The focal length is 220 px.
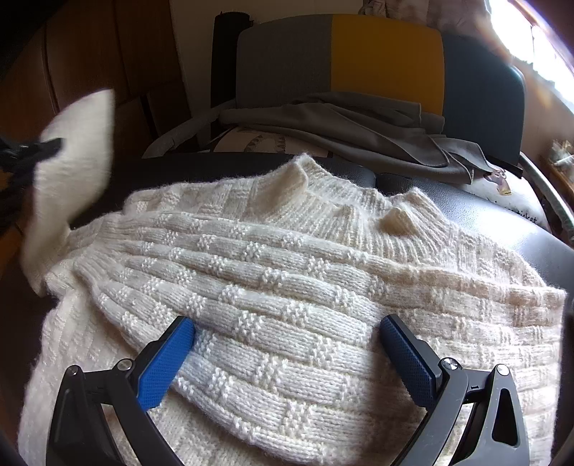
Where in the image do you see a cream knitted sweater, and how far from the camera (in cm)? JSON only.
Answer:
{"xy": [287, 287], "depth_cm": 12.7}

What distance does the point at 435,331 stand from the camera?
10.3 cm

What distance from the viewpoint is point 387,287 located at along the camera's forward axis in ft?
0.406

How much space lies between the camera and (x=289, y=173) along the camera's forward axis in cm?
17.4

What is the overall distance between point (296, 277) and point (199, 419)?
0.351 feet

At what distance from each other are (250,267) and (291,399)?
0.083 meters

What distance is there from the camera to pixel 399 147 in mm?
411

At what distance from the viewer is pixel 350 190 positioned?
18.4cm

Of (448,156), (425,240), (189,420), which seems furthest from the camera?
(448,156)

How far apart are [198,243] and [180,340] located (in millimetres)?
79

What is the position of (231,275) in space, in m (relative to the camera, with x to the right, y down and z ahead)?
(-0.035, 0.018, 0.136)

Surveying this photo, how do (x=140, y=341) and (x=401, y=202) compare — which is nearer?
(x=140, y=341)

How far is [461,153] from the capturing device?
1.277 ft

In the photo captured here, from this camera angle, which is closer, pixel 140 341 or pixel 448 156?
pixel 140 341

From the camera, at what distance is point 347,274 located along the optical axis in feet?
0.427

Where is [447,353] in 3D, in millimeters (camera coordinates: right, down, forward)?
(94, 63, 93)

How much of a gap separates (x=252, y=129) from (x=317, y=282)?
1.763 ft

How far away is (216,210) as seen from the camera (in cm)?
18.7
